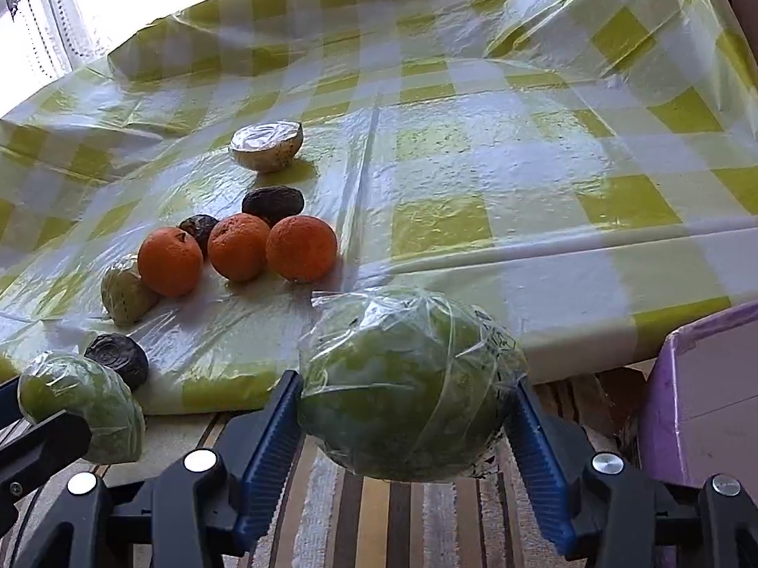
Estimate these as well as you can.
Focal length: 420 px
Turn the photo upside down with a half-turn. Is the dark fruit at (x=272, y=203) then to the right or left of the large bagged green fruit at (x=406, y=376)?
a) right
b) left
a
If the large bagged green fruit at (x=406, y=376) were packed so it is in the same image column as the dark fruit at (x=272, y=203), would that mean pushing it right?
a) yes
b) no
b
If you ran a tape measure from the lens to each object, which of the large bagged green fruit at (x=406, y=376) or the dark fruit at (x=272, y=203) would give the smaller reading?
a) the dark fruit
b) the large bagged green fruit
b
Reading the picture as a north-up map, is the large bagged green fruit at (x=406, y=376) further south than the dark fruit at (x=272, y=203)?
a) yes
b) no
a
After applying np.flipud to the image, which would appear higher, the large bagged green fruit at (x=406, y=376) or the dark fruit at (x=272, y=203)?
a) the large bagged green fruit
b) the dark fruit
a
